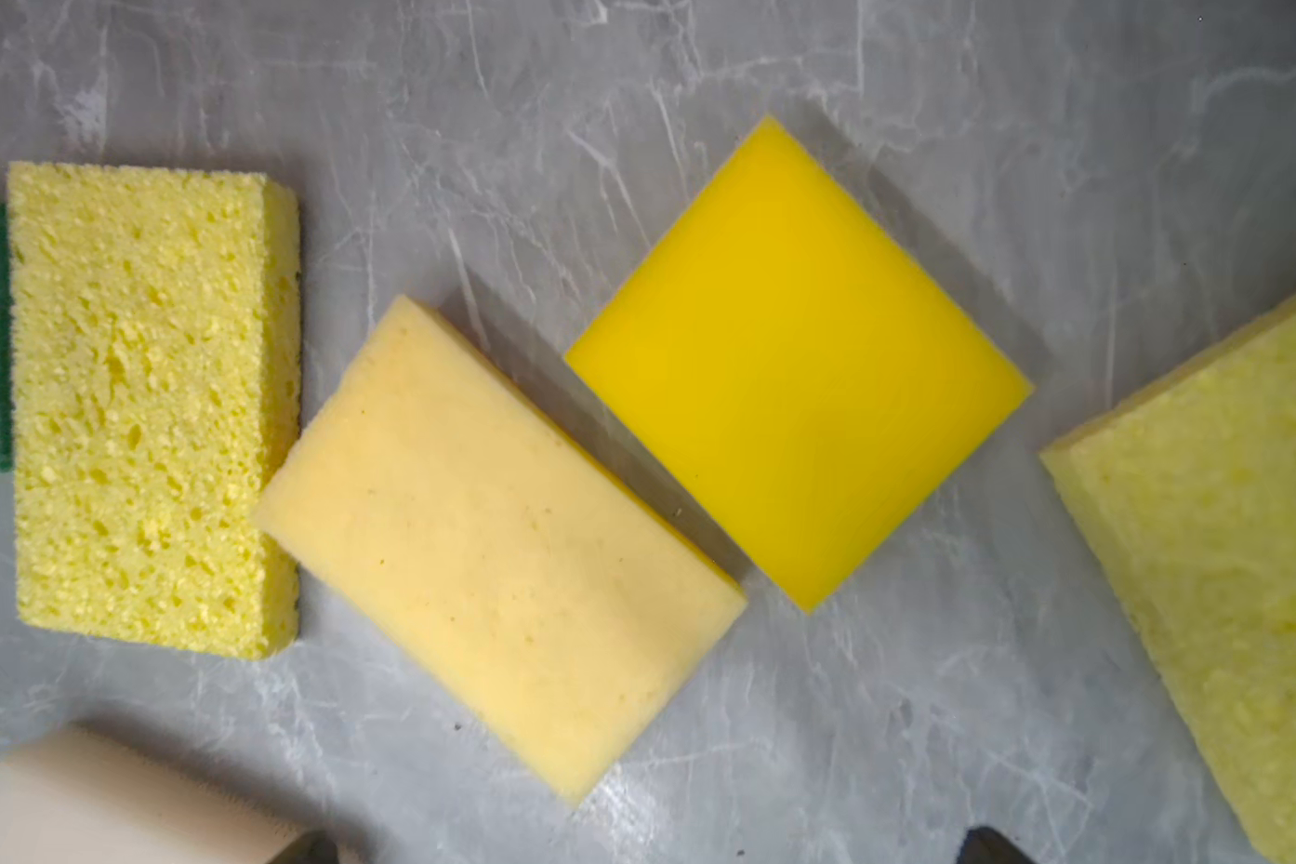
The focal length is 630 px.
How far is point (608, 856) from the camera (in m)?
0.192
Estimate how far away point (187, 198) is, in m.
0.163
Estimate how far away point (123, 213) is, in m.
0.167
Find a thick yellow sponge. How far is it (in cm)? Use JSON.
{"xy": [156, 301], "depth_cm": 16.9}
